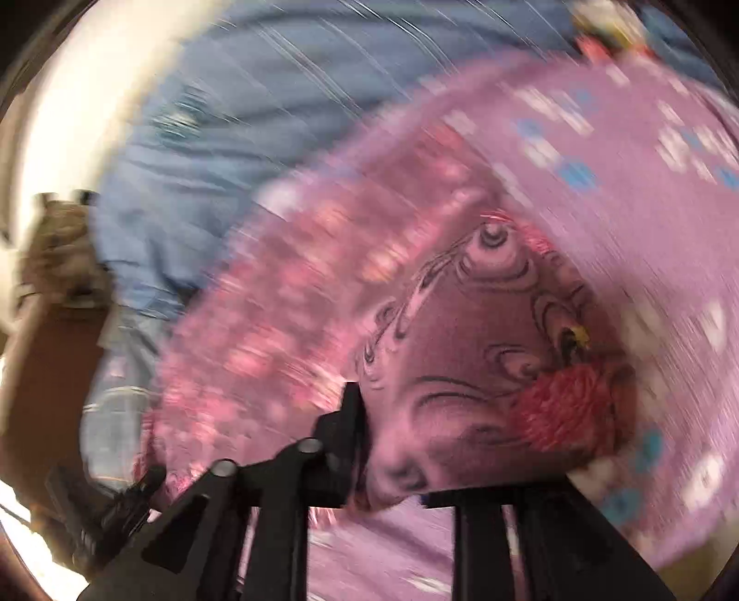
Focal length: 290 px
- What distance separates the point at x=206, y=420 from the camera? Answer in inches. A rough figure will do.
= 8
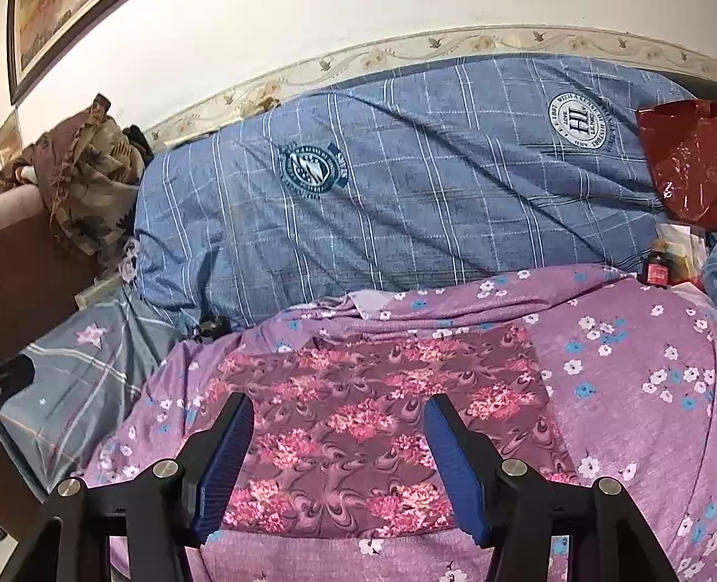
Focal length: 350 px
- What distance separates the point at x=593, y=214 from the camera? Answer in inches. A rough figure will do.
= 21
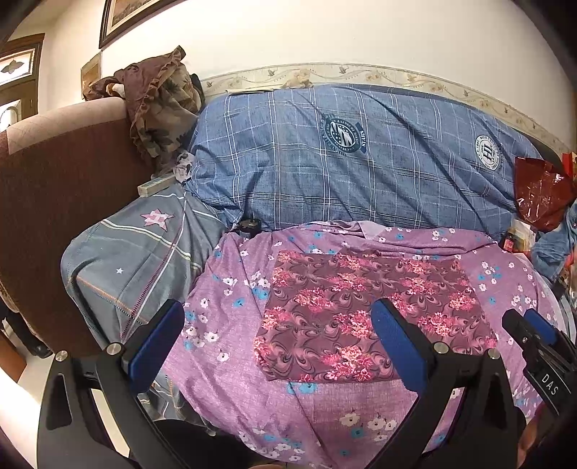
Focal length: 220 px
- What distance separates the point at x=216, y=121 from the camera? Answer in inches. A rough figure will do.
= 26
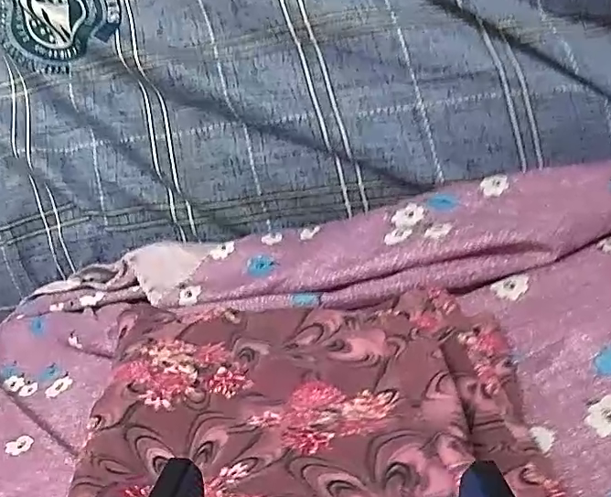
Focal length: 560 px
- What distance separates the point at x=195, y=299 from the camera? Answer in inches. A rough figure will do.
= 17
